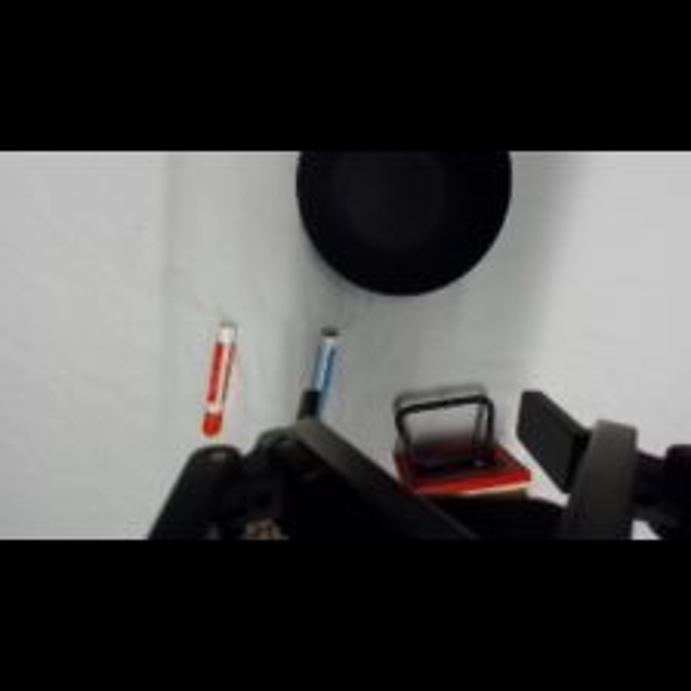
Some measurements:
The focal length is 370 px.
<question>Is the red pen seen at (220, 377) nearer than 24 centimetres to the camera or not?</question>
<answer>no</answer>
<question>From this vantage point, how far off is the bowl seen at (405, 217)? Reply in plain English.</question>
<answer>Looks like 35.8 centimetres.</answer>
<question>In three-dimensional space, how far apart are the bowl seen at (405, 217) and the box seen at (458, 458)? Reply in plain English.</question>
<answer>Roughly 24.9 centimetres in a straight line.</answer>
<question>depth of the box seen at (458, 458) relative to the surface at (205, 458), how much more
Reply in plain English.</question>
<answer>That's about 28.8 centimetres.</answer>
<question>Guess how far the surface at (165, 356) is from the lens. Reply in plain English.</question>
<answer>Roughly 39.0 centimetres.</answer>
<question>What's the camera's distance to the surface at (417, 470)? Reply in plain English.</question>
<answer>38.8 centimetres.</answer>
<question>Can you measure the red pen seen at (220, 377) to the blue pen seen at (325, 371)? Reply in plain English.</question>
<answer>Straight line: 10.9 centimetres.</answer>
